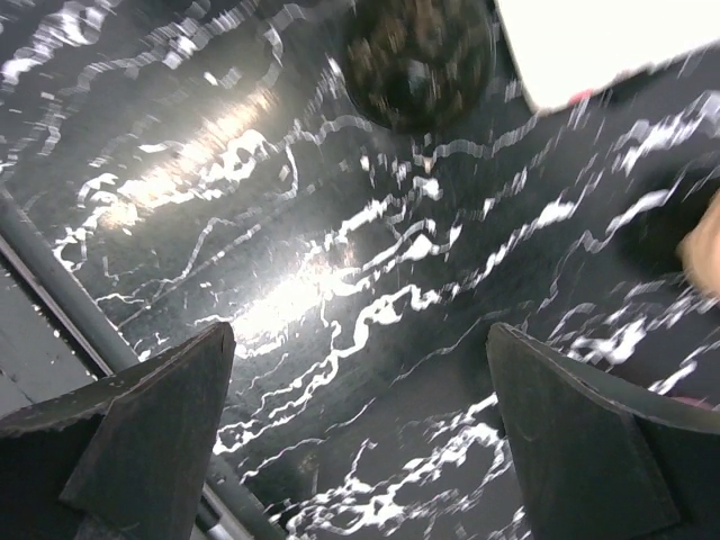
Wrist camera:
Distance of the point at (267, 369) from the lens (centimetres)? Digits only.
38.0

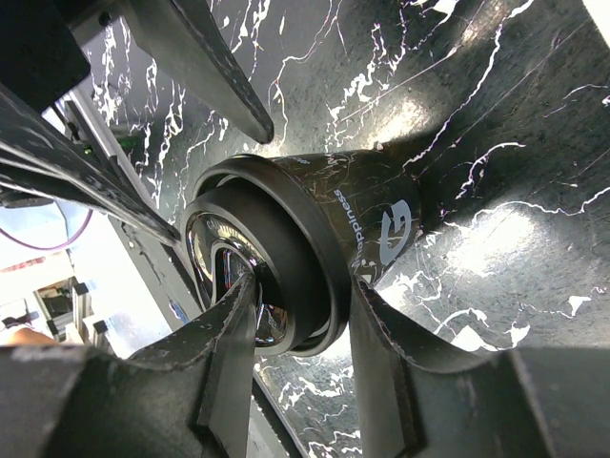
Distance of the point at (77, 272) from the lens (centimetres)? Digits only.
91.3

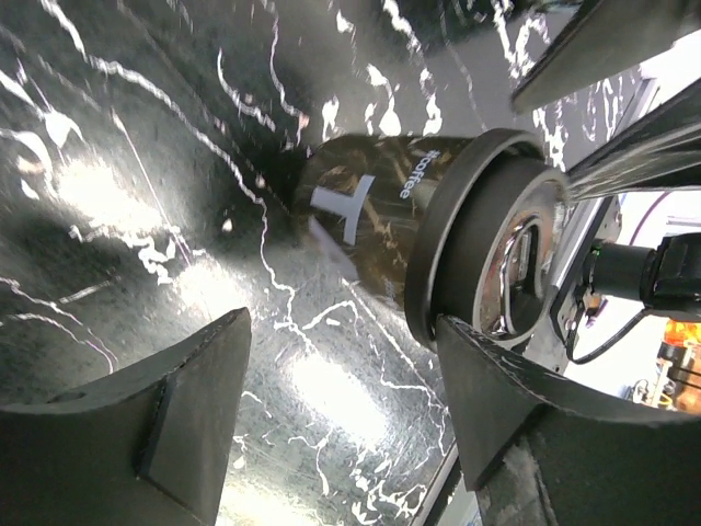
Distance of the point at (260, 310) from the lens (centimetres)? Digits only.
21.9

